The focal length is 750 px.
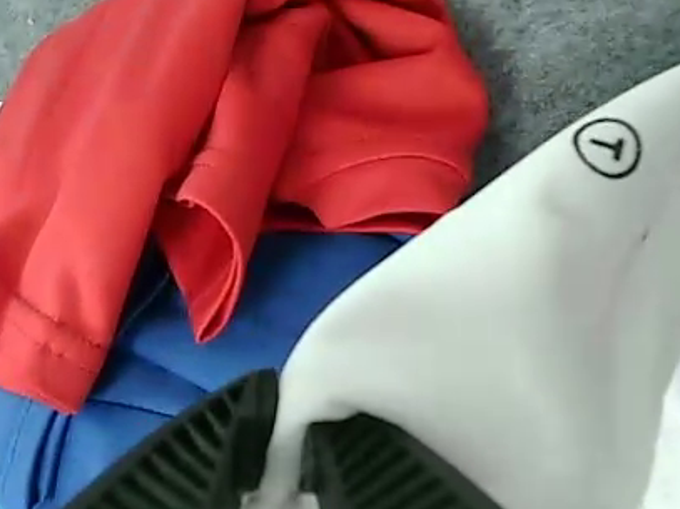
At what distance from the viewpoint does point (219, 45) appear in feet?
0.708

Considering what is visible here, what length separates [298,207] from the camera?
23.2 centimetres

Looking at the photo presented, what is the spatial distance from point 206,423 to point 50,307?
0.335 feet

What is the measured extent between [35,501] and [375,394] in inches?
5.12

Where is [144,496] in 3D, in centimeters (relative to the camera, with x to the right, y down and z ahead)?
(-2.5, 3.1, 9.7)

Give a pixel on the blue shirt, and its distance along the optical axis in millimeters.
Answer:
(129, 396), 202 millimeters

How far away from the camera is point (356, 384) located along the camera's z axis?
12.3cm

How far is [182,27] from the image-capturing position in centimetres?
21.8

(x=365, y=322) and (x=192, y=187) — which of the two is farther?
(x=192, y=187)

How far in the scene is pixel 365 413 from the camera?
12.2 centimetres

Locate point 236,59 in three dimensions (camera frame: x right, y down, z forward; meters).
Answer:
(-0.030, -0.057, 0.221)

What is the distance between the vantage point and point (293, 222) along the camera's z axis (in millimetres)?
231

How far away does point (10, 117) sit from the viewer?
283 millimetres

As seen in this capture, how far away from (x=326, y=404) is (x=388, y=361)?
1.2 centimetres

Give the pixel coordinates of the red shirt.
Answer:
(209,114)

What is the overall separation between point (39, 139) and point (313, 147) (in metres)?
0.103

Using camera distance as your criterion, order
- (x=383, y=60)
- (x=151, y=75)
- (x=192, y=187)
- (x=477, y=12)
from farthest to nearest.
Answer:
(x=477, y=12) > (x=383, y=60) > (x=151, y=75) > (x=192, y=187)

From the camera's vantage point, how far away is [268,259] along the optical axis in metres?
0.224

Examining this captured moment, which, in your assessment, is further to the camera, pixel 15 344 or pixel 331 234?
pixel 331 234
